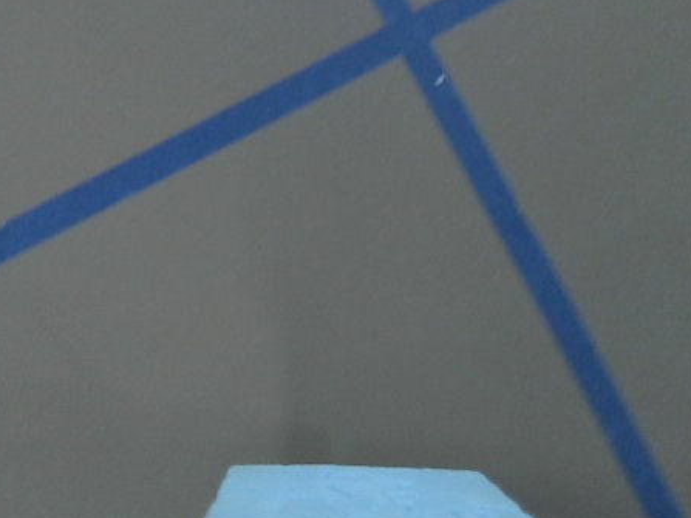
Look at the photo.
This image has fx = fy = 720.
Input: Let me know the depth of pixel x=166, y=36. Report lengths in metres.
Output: 0.214 m
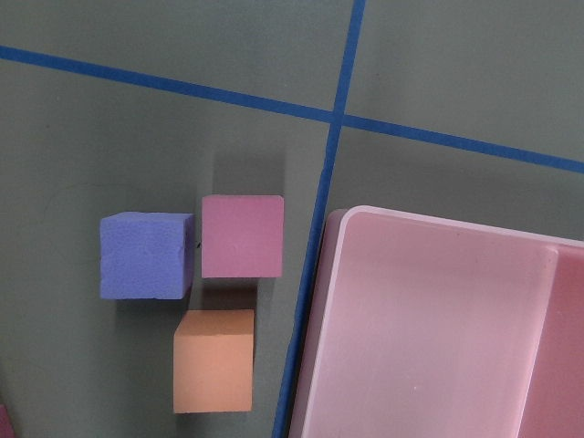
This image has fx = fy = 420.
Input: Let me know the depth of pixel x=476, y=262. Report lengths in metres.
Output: 0.388 m
